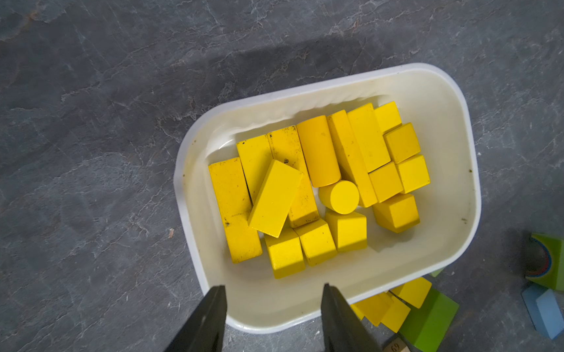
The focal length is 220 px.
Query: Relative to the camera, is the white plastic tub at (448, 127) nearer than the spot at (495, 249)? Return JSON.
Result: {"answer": true}
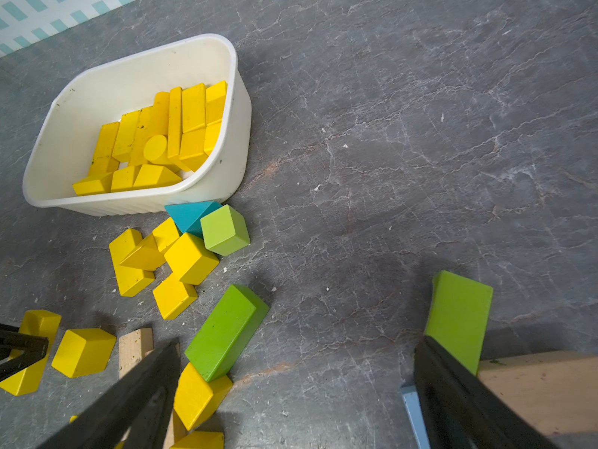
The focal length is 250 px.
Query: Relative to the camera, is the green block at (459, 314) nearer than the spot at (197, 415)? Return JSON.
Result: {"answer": true}
